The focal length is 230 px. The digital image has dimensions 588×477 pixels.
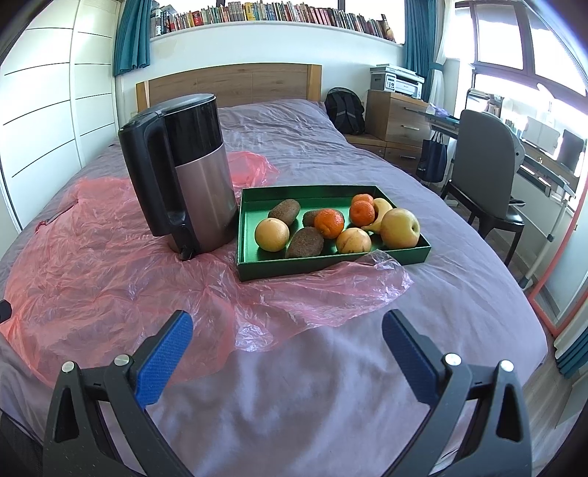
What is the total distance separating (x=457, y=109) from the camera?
1257 millimetres

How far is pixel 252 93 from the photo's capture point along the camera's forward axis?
4.843 ft

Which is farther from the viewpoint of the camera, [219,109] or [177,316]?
[219,109]

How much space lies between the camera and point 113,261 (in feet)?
1.003

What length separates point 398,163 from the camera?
163.7 cm

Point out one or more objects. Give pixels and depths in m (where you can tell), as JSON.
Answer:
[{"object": "chair", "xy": [485, 176]}, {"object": "banana", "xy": [380, 211]}, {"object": "pale round fruit", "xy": [271, 234], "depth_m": 0.323}, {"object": "green tray", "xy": [330, 266], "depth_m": 0.292}, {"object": "yellow apple", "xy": [399, 227], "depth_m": 0.313}]

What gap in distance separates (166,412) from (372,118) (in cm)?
210.4

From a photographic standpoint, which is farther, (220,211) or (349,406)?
(220,211)

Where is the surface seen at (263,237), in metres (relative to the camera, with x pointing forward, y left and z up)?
(0.325, 0.034, 0.012)

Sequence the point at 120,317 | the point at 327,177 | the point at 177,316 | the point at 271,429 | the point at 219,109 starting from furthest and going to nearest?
the point at 219,109
the point at 327,177
the point at 120,317
the point at 271,429
the point at 177,316

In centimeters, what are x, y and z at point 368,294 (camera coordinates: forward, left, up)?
(25.2, -9.6, -5.7)

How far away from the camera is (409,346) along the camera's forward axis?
0.244ft

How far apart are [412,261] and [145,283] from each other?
0.398 m

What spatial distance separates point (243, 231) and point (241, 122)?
43.78 inches

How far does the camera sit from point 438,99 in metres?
1.366

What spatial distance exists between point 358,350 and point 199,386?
0.523 ft

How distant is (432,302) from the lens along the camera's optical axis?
9.52 inches

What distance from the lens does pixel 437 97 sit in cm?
135.4
